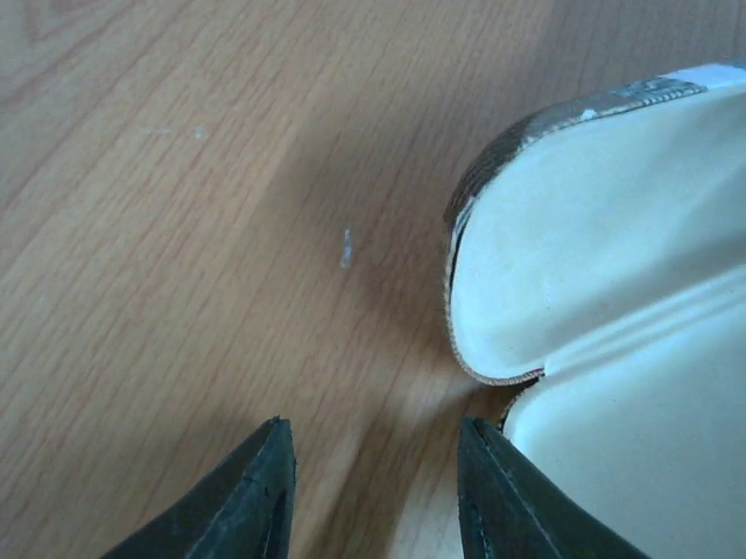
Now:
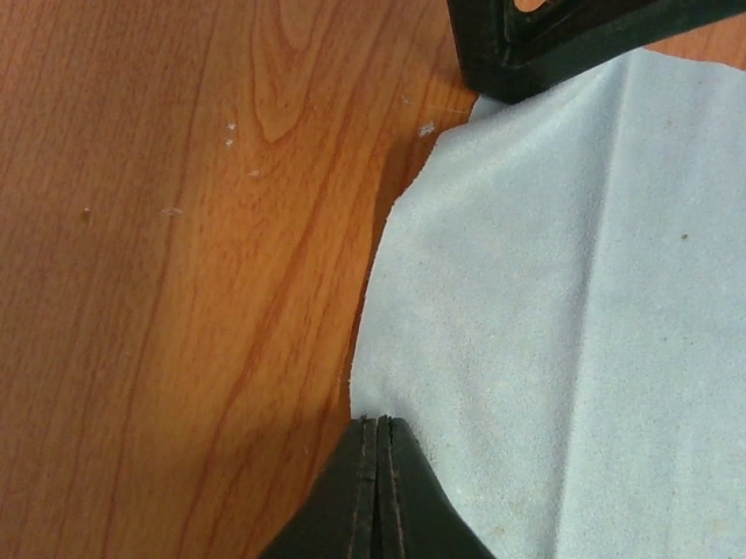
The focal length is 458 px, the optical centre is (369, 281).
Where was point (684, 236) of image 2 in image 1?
out of view
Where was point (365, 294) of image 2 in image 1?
out of view
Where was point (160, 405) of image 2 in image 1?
out of view
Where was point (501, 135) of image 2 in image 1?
out of view
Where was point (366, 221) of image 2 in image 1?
out of view
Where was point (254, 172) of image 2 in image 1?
out of view
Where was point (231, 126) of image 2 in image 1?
out of view
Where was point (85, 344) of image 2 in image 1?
out of view
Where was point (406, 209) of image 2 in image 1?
out of view
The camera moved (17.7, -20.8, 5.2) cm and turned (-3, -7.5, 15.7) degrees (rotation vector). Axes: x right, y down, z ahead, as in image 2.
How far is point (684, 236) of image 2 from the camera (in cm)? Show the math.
In image 1: out of view, so can't triangulate
Depth ≈ 11.1 cm
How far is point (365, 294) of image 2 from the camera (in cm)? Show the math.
In image 1: out of view, so can't triangulate
Depth ≈ 10.4 cm
